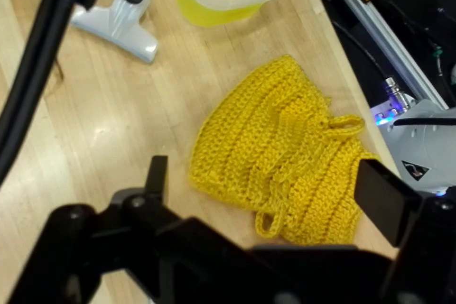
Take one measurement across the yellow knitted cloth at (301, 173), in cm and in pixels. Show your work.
Physical span ≈ 19.5 cm
Edges: (221, 102), (357, 222)
Span in pixels = √((357 − 221)² + (222 − 102)²) = 181 px
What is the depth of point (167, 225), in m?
0.098
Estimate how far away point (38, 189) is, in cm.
31.1
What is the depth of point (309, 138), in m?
0.358
